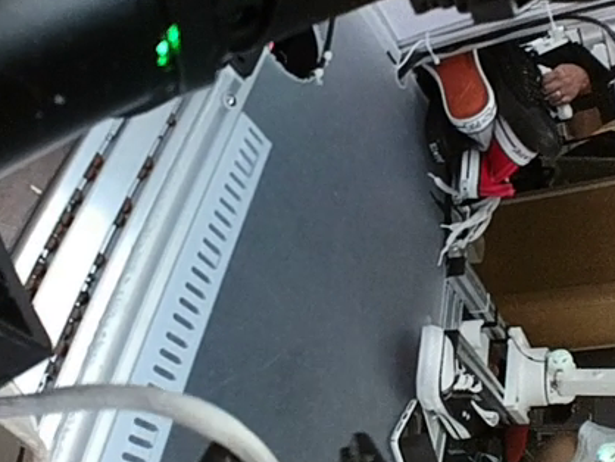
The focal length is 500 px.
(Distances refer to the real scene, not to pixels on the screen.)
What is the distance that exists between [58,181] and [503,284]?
2.578m

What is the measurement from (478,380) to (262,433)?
1.187 feet

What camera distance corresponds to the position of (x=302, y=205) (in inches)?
16.17

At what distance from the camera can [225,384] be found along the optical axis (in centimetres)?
31.5

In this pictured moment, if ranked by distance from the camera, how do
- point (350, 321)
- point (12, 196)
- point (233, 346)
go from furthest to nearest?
point (350, 321) → point (233, 346) → point (12, 196)

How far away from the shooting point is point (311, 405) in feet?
1.269

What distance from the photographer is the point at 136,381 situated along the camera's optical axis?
0.850 ft

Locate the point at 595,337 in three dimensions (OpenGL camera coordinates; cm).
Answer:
(164.3, -62.8, -247.8)

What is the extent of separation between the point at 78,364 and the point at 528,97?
569 mm

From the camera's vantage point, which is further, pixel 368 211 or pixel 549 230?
pixel 549 230

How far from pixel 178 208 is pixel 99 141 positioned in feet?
0.218

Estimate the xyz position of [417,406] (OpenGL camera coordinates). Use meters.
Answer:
(0.122, -0.196, -0.522)

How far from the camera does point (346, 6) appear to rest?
8.2cm

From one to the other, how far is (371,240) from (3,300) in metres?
0.454

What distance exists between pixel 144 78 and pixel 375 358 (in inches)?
17.73

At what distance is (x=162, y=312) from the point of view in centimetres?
28.3

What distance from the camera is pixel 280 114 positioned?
403mm

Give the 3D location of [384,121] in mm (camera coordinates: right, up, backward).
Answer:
(91, 128, -568)

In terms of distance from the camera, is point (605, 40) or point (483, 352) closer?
point (605, 40)

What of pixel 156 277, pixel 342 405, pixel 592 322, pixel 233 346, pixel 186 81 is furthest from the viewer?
pixel 592 322

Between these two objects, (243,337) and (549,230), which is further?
(549,230)

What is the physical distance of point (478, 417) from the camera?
617mm

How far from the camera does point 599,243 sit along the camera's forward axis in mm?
2320
